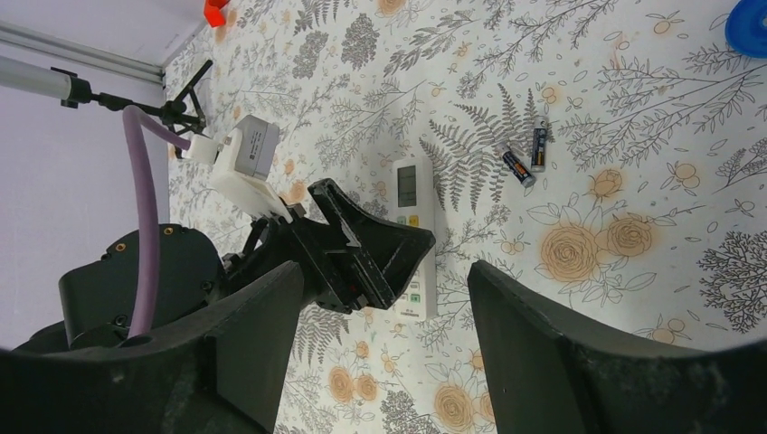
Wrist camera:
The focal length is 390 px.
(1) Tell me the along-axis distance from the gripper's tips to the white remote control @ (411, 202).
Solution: 16.2cm
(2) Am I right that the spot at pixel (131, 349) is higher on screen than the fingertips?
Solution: No
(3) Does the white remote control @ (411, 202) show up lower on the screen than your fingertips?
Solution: No
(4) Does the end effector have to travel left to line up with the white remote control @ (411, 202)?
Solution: No
